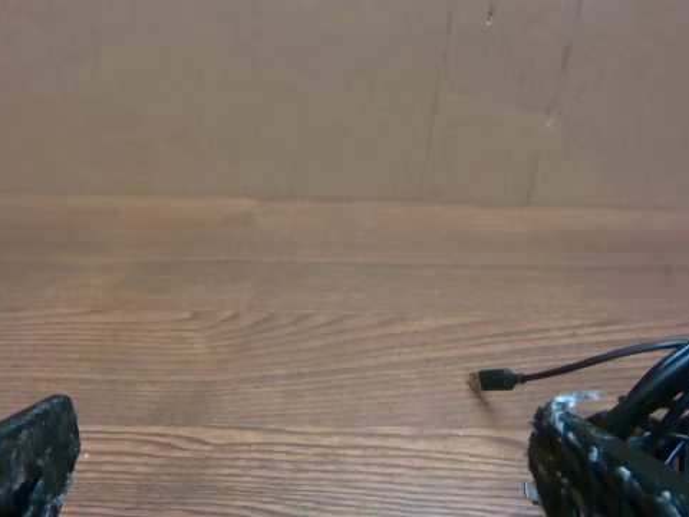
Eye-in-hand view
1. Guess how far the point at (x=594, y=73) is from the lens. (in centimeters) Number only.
56.3
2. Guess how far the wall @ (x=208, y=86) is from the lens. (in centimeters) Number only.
52.6
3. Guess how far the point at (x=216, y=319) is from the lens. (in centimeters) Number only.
38.5
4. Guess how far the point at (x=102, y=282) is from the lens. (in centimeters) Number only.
41.9
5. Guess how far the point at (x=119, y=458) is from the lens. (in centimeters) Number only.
26.5
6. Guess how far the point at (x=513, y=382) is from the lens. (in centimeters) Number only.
32.3
